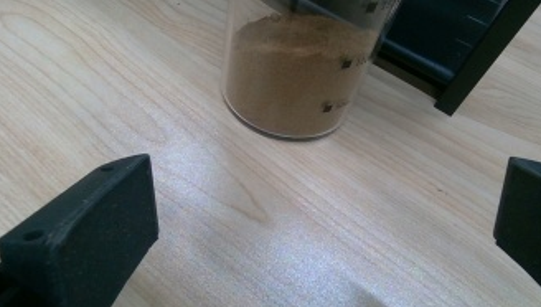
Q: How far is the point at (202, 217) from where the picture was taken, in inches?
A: 3.4 in
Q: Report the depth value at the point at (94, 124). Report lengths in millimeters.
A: 98 mm
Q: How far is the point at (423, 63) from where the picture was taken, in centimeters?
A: 12.4 cm
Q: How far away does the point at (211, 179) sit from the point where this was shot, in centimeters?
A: 9.4 cm
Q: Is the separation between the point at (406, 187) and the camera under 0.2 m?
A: yes
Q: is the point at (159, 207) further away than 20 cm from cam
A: no
